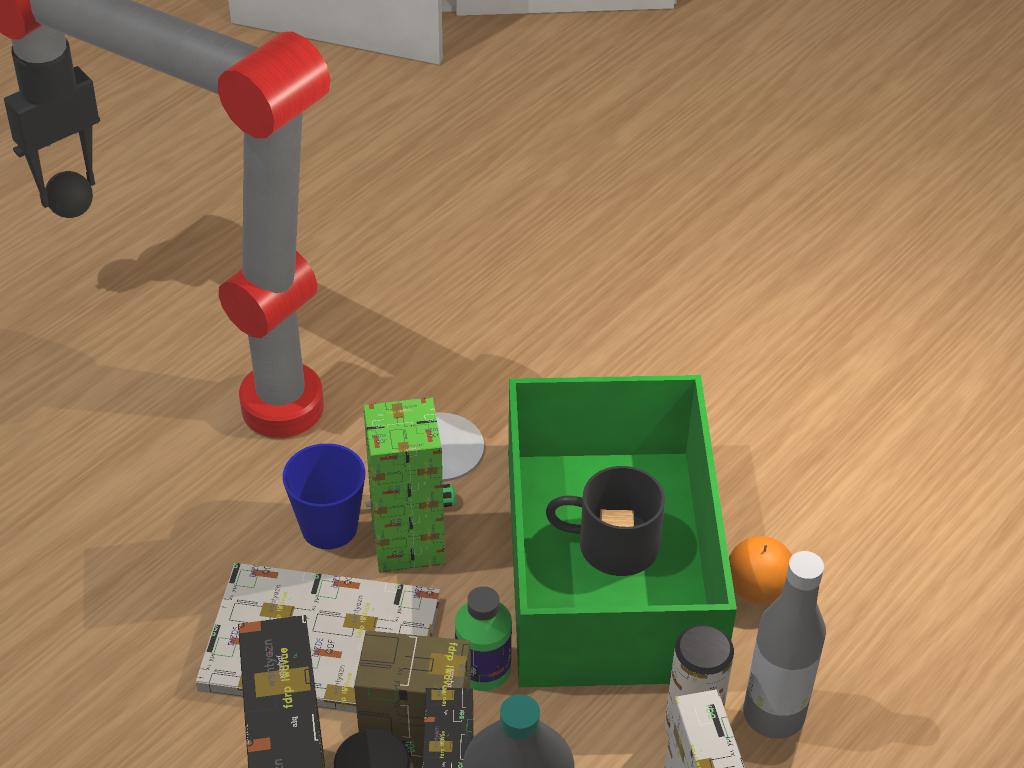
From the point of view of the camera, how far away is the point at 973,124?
2.299 metres

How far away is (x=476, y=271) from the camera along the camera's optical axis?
2.092 metres

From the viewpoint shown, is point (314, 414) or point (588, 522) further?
point (314, 414)

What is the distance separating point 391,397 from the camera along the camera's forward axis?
1.949 metres

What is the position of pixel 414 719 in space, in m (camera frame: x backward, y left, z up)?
(-1.530, 0.086, -0.295)

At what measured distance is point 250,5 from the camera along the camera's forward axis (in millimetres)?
2401

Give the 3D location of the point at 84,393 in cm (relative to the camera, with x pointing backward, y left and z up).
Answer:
(-194.8, 47.9, -1.1)

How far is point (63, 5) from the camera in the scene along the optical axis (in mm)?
1676

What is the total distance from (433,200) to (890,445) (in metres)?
0.654

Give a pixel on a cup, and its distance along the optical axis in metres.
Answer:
(325, 484), 1.817 metres

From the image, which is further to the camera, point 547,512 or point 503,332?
point 503,332

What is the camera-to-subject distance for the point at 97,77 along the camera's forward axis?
2.349 metres

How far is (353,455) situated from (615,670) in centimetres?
34.7

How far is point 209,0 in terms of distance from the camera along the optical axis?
8.122 ft

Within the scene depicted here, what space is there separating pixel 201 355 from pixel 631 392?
1.682 feet

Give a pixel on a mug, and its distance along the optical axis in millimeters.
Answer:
(610, 539), 1737 millimeters

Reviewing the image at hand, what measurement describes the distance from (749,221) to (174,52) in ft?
2.720

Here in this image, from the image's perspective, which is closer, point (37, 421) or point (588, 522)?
point (588, 522)

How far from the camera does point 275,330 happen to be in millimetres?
1809
